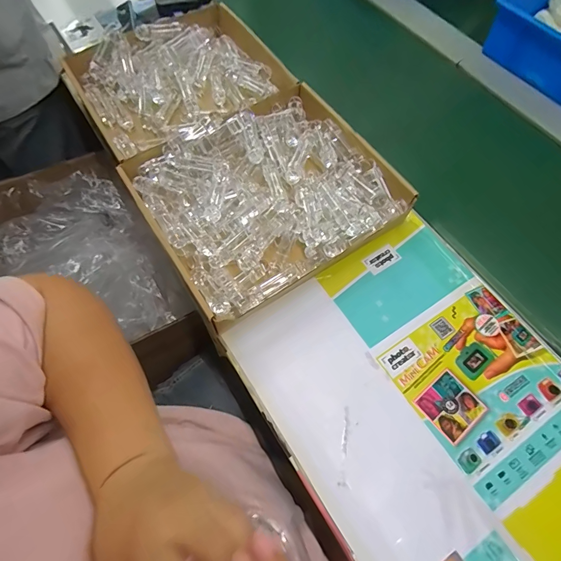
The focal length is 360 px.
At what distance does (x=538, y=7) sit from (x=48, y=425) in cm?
103.4

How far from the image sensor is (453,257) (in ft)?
1.625

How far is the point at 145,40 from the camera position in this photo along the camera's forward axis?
2.051ft

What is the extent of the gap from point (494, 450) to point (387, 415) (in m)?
0.121

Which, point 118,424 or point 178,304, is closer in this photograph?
point 118,424

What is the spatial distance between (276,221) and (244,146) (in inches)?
5.83

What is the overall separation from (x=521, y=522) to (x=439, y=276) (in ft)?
0.916

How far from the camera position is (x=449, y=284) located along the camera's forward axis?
0.476 m

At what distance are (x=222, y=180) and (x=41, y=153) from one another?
0.645 m

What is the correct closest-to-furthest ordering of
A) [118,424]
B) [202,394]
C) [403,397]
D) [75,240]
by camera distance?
[118,424], [403,397], [202,394], [75,240]

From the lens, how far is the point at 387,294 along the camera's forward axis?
475 mm

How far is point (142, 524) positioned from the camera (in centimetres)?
20.7

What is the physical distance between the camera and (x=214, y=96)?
0.623 meters

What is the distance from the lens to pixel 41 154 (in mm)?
870

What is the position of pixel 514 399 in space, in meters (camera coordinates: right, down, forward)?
(0.272, 0.138, 0.416)

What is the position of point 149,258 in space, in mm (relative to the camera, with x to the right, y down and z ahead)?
(-253, -43, 690)

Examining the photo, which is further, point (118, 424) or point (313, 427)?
point (313, 427)

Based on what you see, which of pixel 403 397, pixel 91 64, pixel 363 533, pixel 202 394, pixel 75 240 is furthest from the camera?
pixel 75 240

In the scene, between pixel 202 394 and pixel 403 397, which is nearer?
pixel 403 397

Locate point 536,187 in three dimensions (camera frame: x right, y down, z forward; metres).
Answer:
(0.590, -0.216, 0.826)

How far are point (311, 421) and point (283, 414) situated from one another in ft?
0.110

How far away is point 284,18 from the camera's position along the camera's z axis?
3.201 ft

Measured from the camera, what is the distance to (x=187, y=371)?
57.2cm
